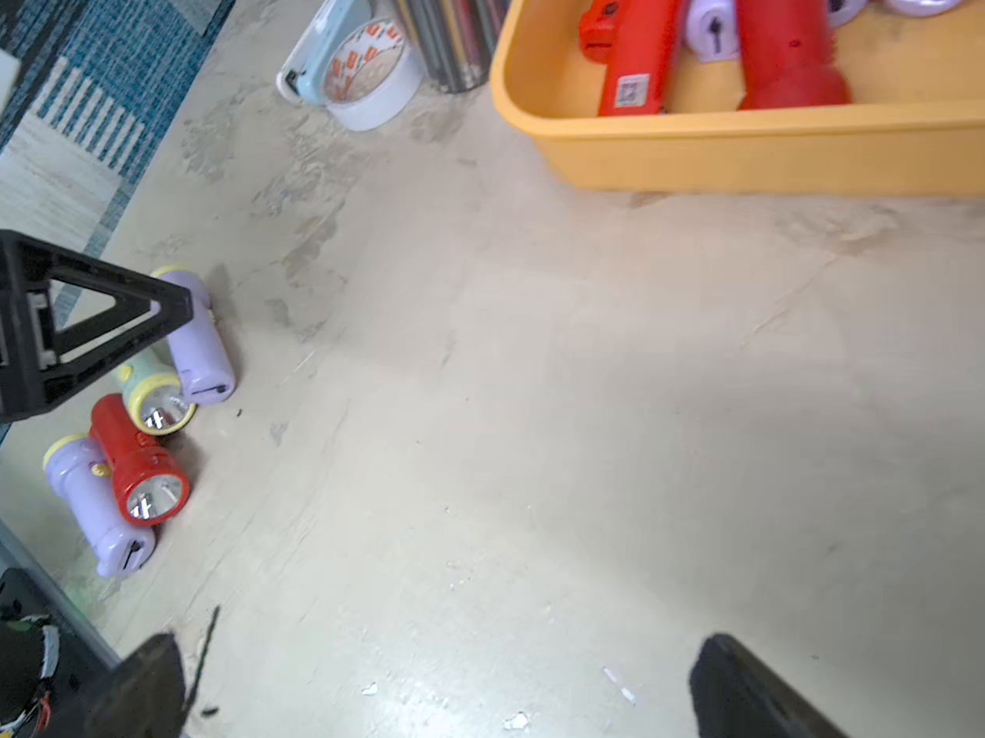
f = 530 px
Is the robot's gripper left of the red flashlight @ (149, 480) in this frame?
No
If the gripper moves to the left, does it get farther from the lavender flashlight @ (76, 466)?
No
